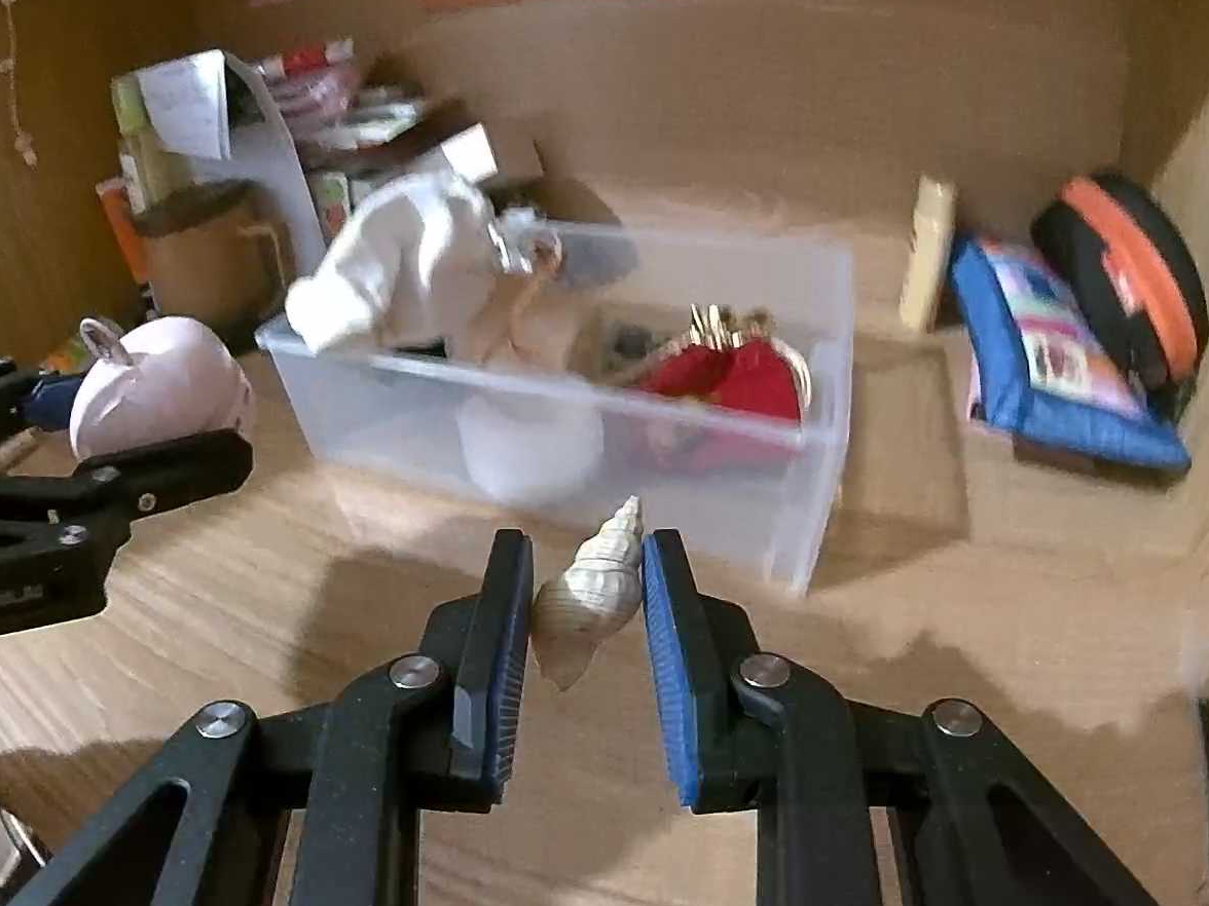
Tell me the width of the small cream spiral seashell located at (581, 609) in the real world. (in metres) 0.016
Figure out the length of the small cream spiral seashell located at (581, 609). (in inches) 1.3
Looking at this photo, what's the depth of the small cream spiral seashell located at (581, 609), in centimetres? 11.9
